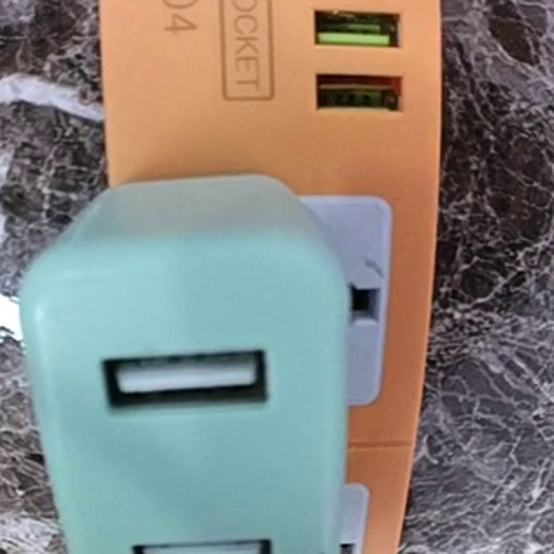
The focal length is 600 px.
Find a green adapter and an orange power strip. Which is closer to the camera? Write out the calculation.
Green adapter: pixel (184, 312), depth ≈ 4.4 cm
Orange power strip: pixel (270, 41), depth ≈ 7.5 cm
Compare the depths: 4.4 < 7.5
Closer: green adapter
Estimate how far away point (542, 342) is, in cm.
12.5
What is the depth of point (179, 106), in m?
0.079
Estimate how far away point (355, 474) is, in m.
0.101
